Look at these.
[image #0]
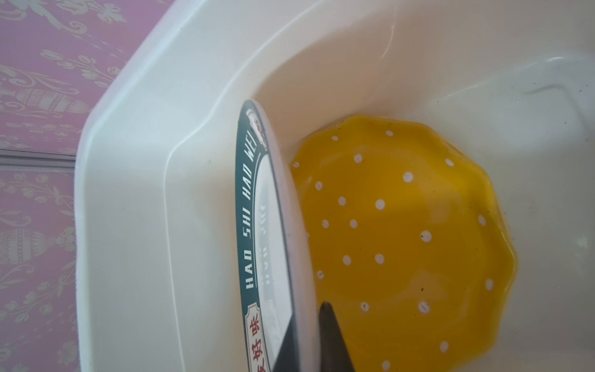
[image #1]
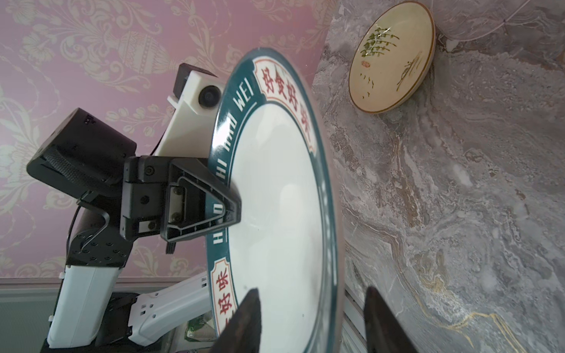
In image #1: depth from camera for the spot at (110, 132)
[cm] 27.6cm
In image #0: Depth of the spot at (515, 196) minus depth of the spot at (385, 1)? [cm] 6.7cm
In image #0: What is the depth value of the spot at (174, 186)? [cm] 19.9cm
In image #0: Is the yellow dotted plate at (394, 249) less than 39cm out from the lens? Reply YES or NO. YES
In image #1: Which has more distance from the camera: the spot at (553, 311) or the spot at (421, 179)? The spot at (421, 179)
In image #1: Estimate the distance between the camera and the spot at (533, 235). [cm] 23.5cm
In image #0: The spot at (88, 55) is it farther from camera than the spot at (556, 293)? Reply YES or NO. YES
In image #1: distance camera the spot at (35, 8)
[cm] 51.7cm
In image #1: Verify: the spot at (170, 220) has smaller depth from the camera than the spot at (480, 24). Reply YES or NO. YES
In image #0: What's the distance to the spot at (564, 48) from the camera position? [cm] 14.9cm
